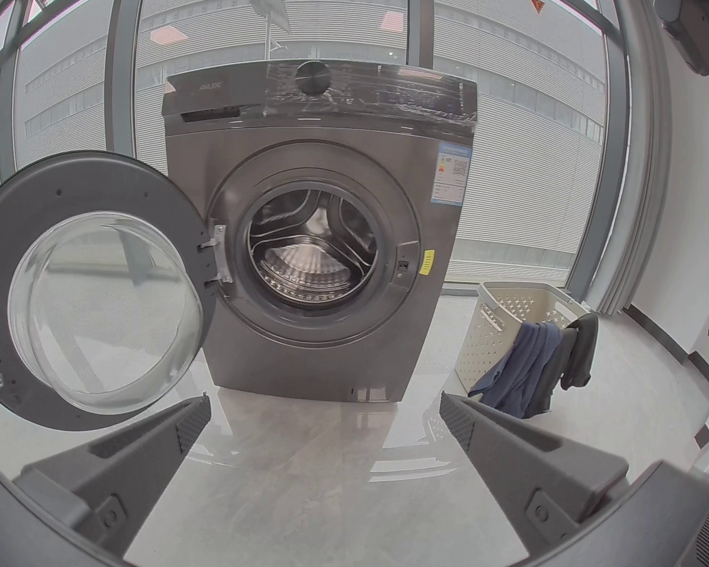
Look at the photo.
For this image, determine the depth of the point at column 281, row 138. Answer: About 36.4 cm
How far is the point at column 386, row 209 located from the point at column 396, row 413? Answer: About 58.8 cm
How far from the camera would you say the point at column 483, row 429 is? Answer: About 7.4 cm
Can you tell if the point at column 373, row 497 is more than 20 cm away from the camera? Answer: Yes
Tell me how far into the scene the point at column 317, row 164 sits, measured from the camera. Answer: About 39.5 cm
